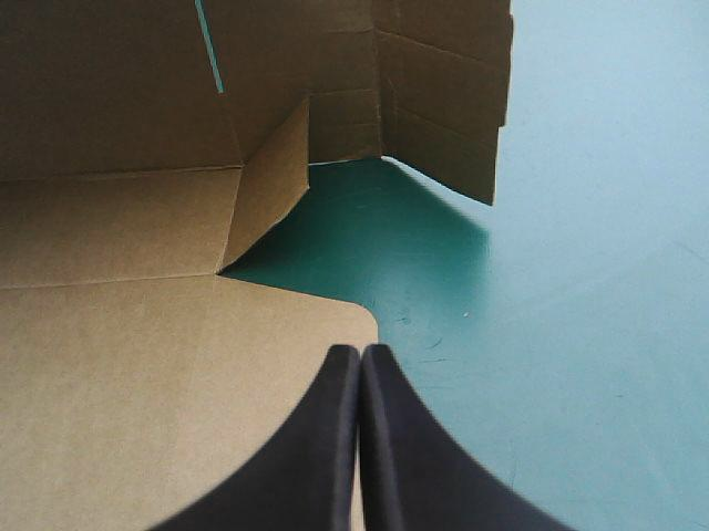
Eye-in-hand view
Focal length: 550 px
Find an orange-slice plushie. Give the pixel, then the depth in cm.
I don't see an orange-slice plushie.
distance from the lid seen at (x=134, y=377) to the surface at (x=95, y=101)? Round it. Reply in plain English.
The estimated distance from the surface at (x=95, y=101) to the lid seen at (x=134, y=377) is 18 centimetres.
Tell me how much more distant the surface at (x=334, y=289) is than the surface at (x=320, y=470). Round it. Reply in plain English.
The depth gap between the surface at (x=320, y=470) and the farther surface at (x=334, y=289) is 24 centimetres.
